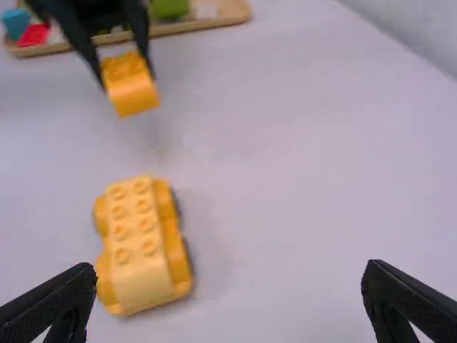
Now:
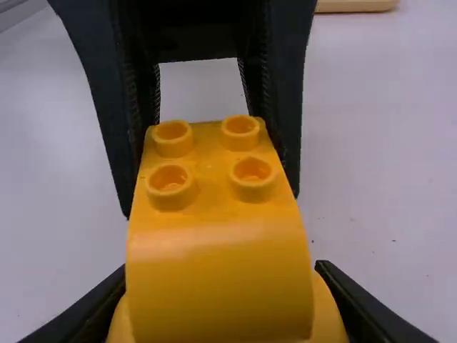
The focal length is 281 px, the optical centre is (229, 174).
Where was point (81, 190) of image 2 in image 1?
[45, 217]
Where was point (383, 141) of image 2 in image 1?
[223, 146]
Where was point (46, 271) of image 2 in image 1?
[42, 266]
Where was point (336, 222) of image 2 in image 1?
[194, 202]
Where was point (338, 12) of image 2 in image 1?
[205, 28]
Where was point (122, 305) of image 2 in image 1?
on the gripper
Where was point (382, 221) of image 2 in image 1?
[217, 196]
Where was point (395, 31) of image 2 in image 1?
[244, 46]
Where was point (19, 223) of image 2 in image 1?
[12, 246]
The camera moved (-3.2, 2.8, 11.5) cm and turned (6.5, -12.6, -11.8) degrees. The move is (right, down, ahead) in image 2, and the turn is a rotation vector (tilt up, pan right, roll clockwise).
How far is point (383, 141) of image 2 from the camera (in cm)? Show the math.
Match in image 1: (223, 146)
Lens distortion: small
Without the rotation = (223, 146) rotated by (-6.5, 12.6, 11.8) degrees = (288, 183)
Shift in x = 288 - 383 = -95 px
Pixels from centre = 288 - 229 = 59 px
Depth = (focal length · move right - pixels from centre · move ahead) / shift = (281 · (-3.2) - 59 · 11.5) / (-95) = (-899.2 - 678.5) / (-95) = -1577.7 / (-95) = 16.6 cm
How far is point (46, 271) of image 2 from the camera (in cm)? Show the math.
Match in image 1: (42, 266)
Lens distortion: small
Without the rotation = (42, 266) rotated by (-6.5, 12.6, 11.8) degrees = (100, 258)
Shift in x = 100 - 46 = 54 px
Pixels from centre = 100 - 229 = -129 px
Depth = (focal length · move right - pixels from centre · move ahead) / shift = (281 · (-3.2) - (-129) · 11.5) / 54 = (-899.2 - (-1483.5)) / 54 = 584.3 / 54 = 10.8 cm
